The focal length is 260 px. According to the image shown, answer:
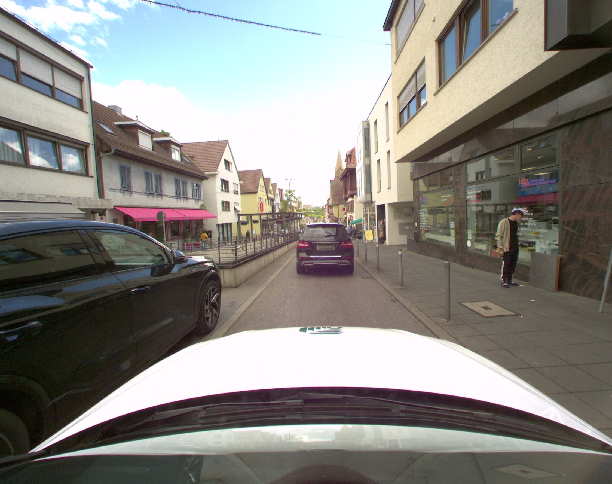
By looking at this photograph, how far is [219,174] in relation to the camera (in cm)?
3183

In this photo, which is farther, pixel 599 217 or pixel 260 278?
pixel 260 278

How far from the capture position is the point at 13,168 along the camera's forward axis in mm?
11153

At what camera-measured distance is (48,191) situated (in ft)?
41.1

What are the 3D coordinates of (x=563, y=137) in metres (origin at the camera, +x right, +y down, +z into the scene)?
(4.83, -1.93, 4.62)

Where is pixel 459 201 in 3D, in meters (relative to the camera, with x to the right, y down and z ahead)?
(5.08, -1.30, 8.42)

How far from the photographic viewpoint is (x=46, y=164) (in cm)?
1319

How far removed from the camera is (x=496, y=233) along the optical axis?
18.7 ft

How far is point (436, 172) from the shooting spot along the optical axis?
9.83 metres

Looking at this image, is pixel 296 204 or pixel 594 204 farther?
pixel 296 204

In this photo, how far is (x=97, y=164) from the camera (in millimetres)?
15280

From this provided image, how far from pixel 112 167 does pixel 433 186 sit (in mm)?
18285

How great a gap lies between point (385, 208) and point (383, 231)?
1.85m

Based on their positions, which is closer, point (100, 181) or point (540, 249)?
point (540, 249)

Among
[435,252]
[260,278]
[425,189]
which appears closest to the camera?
[260,278]

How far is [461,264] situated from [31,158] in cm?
1829

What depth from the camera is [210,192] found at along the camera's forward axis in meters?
30.8

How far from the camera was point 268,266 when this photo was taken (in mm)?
10558

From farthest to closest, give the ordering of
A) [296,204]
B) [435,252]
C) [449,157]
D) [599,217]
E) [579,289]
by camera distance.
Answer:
[296,204] → [435,252] → [449,157] → [579,289] → [599,217]

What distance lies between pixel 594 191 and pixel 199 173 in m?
27.6

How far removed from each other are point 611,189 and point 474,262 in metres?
4.12

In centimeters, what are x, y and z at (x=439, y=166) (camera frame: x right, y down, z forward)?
(494, -277, 939)

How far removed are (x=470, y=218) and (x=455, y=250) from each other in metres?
1.27
